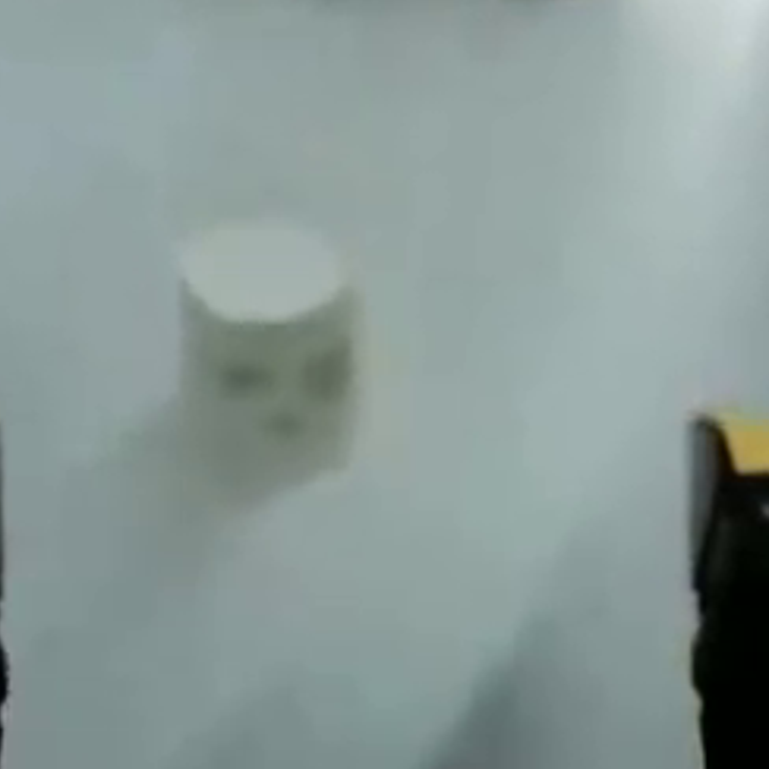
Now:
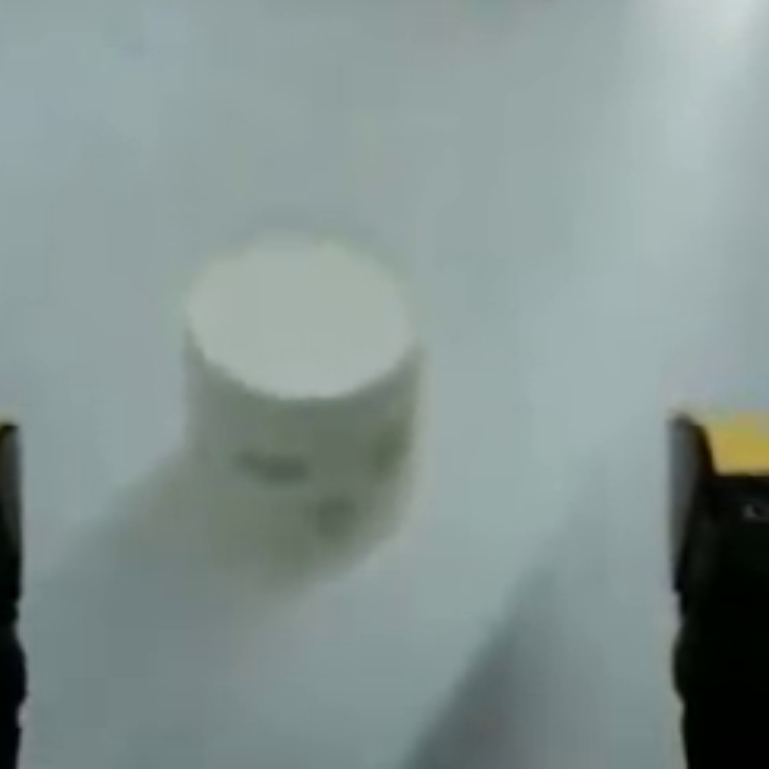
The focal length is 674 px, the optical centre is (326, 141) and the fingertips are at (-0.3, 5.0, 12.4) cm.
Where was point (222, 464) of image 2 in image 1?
[213, 405]
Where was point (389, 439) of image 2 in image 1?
[340, 372]
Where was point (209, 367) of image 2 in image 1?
[196, 305]
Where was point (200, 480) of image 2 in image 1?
[192, 429]
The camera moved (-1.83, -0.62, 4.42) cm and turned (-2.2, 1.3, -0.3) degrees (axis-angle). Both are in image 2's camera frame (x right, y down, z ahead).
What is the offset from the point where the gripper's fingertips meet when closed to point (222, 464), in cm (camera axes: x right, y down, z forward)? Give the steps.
In image 1: (213, 405)
Lens distortion: too large to triangulate
Estimated depth ≈ 14.2 cm
Right of the camera ≈ -2.4 cm
Down from the camera ≈ 7.5 cm
From the fingertips = (right, down, depth) - fingertips = (-2.4, 7.5, 14.2) - (-0.3, 5.0, 12.4) = (-2.1, 2.5, 1.8) cm
Between the fingers? no
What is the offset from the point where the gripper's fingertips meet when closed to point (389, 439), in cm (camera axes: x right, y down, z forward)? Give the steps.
In image 1: (340, 372)
Lens distortion: too large to triangulate
Estimated depth ≈ 14.3 cm
Right of the camera ≈ 1.4 cm
Down from the camera ≈ 6.8 cm
From the fingertips = (right, down, depth) - fingertips = (1.4, 6.8, 14.3) - (-0.3, 5.0, 12.4) = (1.7, 1.8, 1.9) cm
Between the fingers? no
